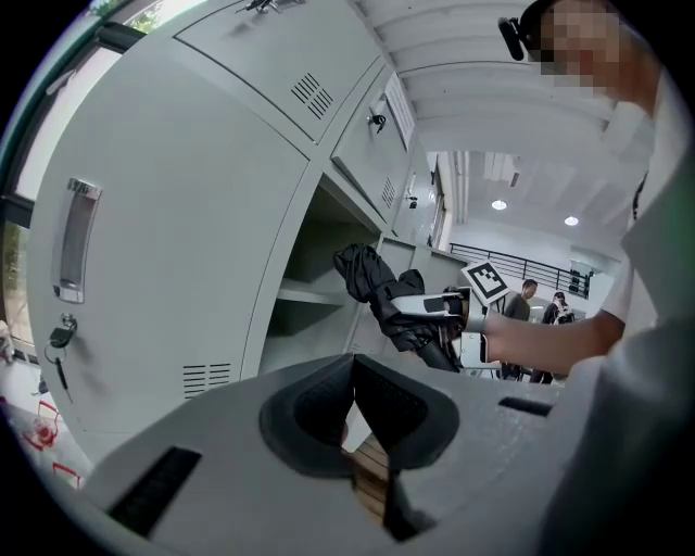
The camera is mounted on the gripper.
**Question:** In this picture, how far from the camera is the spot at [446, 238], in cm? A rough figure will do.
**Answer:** 532

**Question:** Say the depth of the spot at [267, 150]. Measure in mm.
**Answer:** 163

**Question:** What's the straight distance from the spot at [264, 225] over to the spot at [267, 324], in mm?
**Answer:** 143

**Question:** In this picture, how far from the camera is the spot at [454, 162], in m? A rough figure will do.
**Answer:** 3.44

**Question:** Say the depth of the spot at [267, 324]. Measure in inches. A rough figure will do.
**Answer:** 9

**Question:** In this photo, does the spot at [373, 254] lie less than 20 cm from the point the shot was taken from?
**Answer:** no

